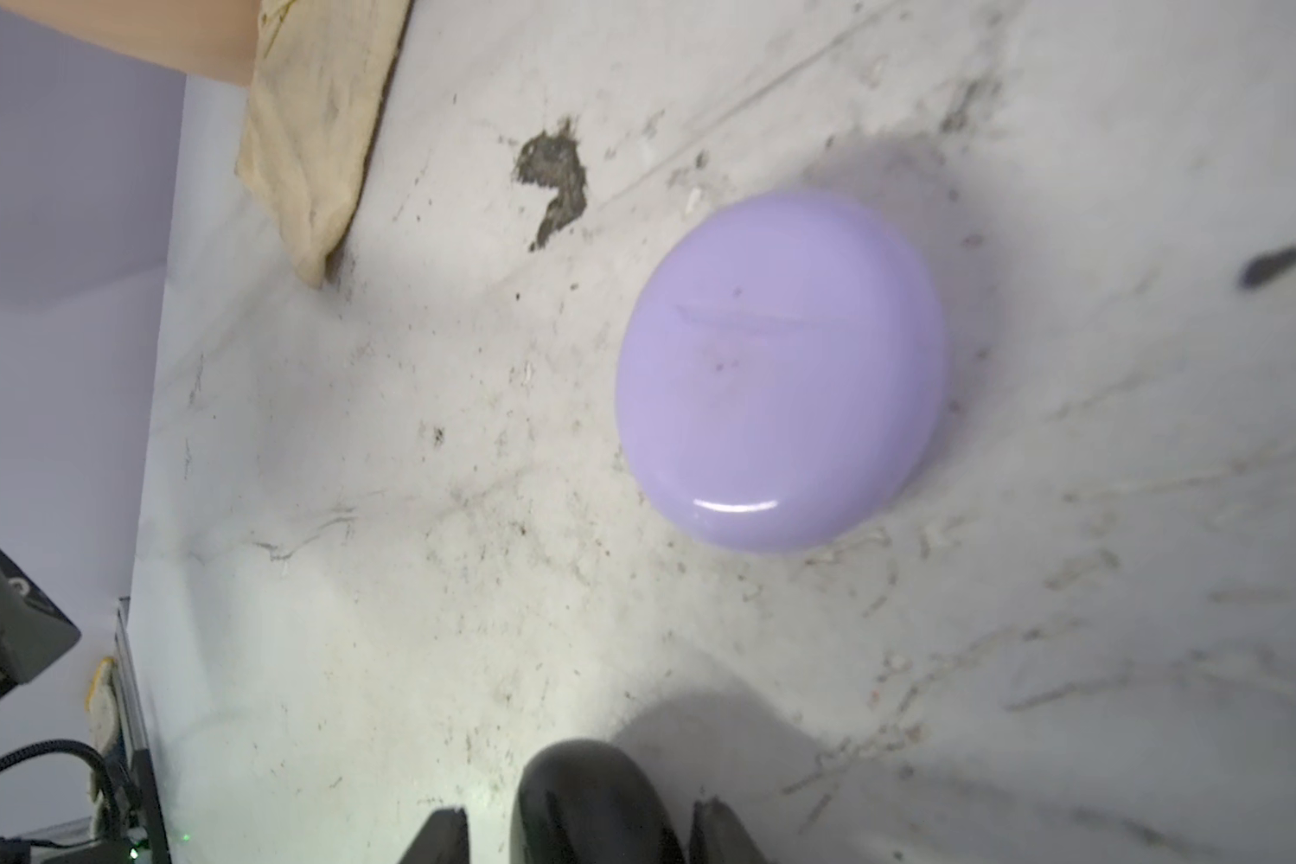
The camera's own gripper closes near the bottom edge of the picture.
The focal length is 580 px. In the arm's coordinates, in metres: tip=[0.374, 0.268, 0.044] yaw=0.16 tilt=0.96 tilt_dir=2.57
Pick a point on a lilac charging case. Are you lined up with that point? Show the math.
Lilac charging case: pixel (781, 369)
Spot straight below the gripper: (564, 834)
Gap right in the picture ≈ 0.038 m
Gap up in the picture ≈ 0.065 m
Picture right, in the arm's axes = (cos(yaw), sin(yaw)) = (cos(0.16), sin(0.16)) = (0.987, 0.159)
Picture up, in the arm's axes = (-sin(yaw), cos(yaw)) = (-0.159, 0.987)
Move = gap right × picture right + gap up × picture up = 0.038 × (0.987, 0.159) + 0.065 × (-0.159, 0.987) = (0.027, 0.070) m
Goal = tip + move = (0.374, 0.268) + (0.027, 0.070) = (0.401, 0.338) m
Length of the move = √(0.027² + 0.070²) = 0.075 m
Lined up (within 0.02 m)? 0.075 ≥ 0.02, so no
